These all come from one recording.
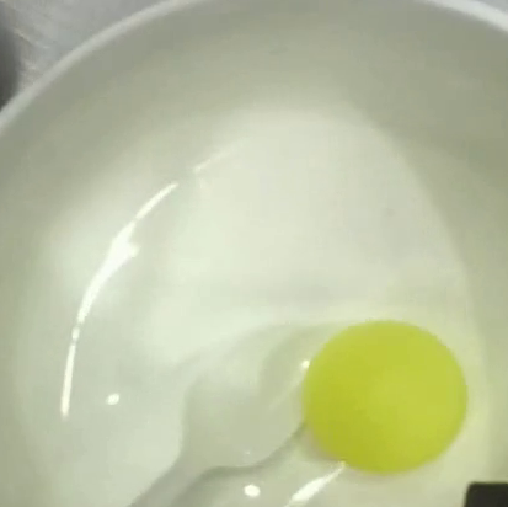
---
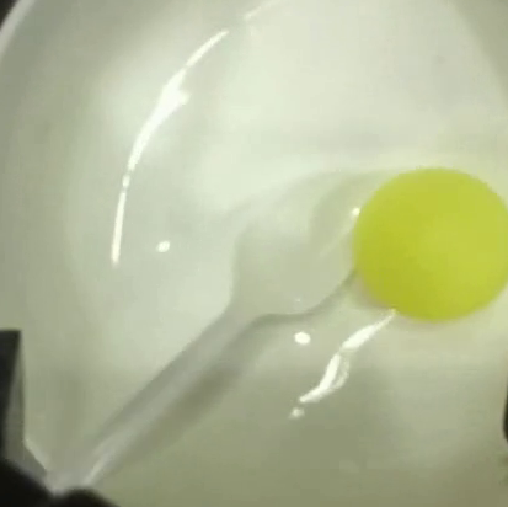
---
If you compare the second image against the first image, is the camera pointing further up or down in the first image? Up
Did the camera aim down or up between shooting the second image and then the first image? Up
